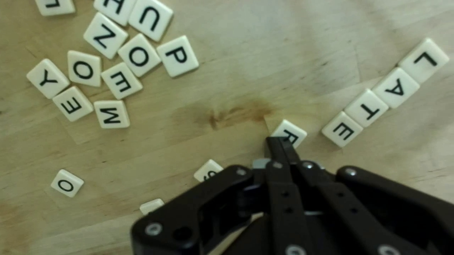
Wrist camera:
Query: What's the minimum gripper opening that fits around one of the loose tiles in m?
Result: 0.019
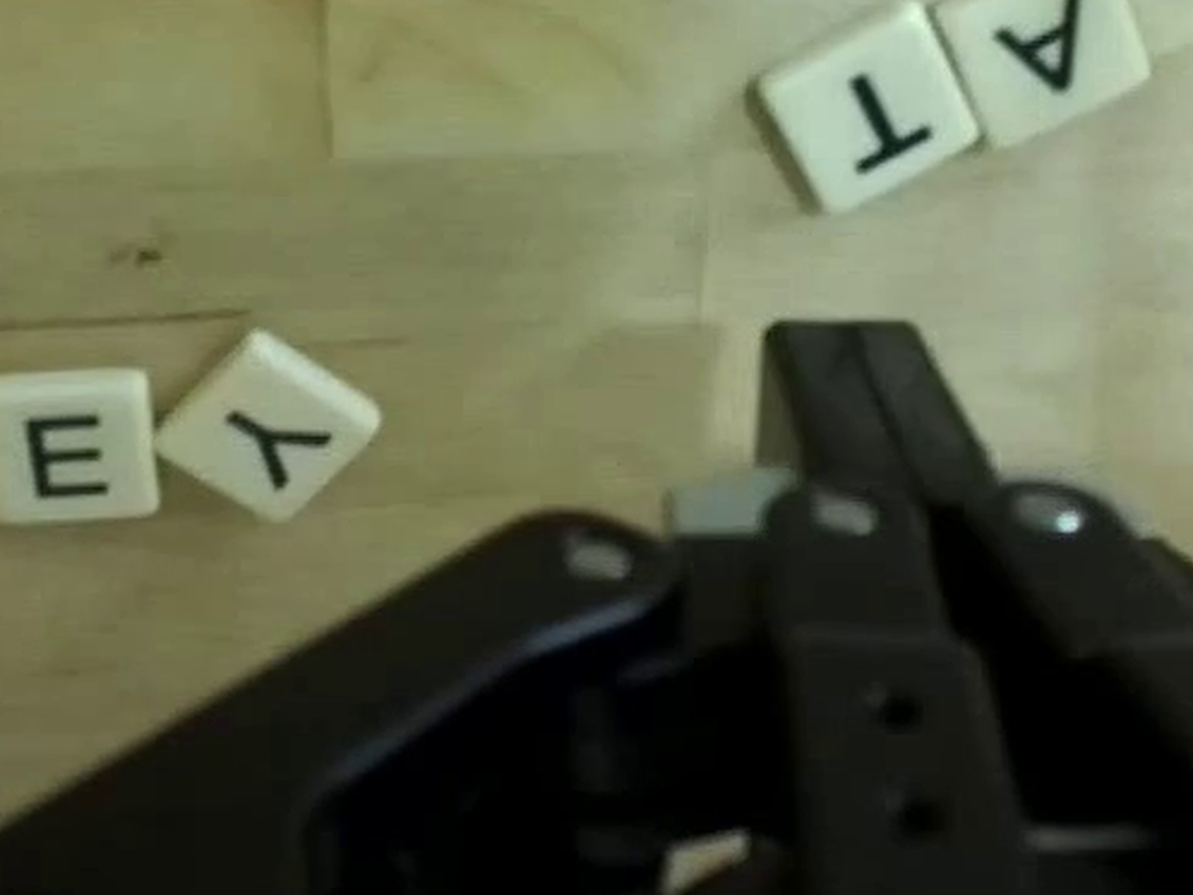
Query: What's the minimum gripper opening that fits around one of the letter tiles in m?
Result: 0.019
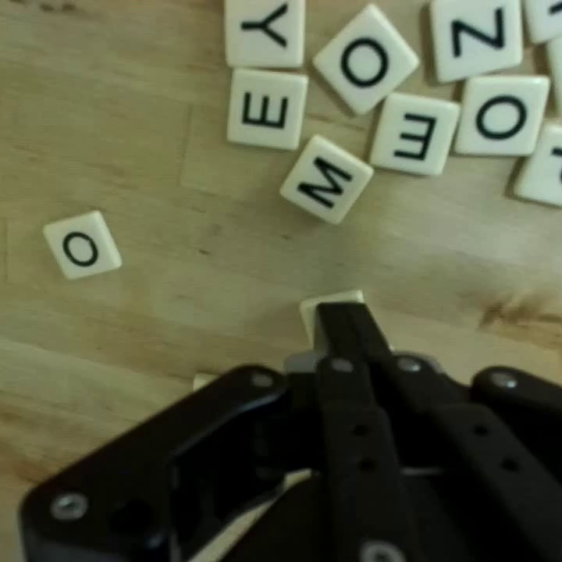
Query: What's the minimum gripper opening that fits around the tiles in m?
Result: 0.019
